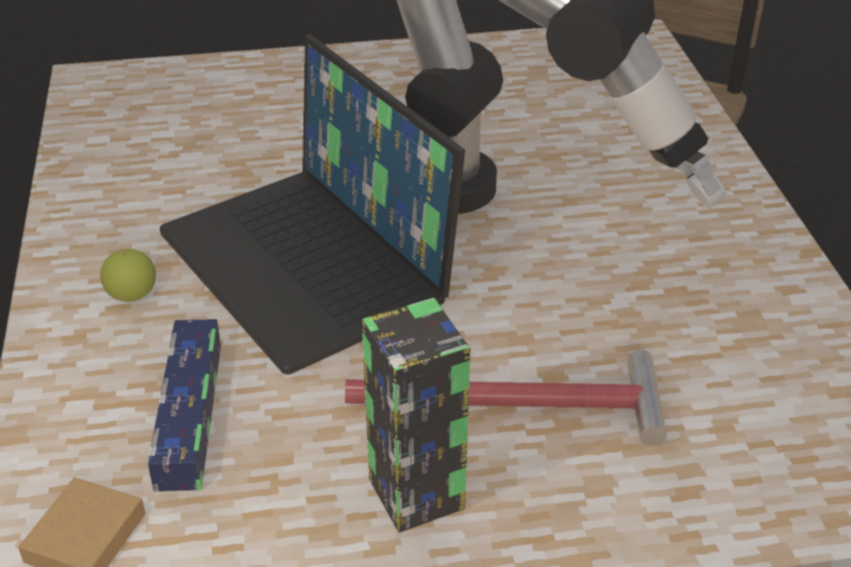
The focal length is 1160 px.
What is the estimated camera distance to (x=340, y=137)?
4.529 feet

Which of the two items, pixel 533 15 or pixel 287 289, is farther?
pixel 287 289

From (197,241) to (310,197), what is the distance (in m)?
0.156

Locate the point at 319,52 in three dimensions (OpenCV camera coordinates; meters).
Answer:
(-0.125, -0.272, 1.363)

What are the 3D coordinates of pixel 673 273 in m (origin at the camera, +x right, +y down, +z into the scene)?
(0.289, -0.012, 1.348)

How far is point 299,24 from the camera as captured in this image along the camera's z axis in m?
3.522

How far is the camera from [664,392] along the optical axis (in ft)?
3.925

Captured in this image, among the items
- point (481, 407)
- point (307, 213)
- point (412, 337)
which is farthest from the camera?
point (307, 213)

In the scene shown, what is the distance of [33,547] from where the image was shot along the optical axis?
101.4cm

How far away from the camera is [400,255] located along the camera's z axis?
1348 millimetres

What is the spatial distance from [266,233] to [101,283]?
8.04 inches

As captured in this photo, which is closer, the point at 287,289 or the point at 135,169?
the point at 287,289

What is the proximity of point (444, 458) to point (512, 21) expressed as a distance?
2704mm

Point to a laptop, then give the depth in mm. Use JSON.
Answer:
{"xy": [333, 222], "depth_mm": 1404}

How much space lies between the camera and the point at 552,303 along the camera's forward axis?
1306 millimetres

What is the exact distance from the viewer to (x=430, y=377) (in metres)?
0.948

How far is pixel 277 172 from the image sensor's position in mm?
1510

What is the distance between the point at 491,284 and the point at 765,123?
1985 mm
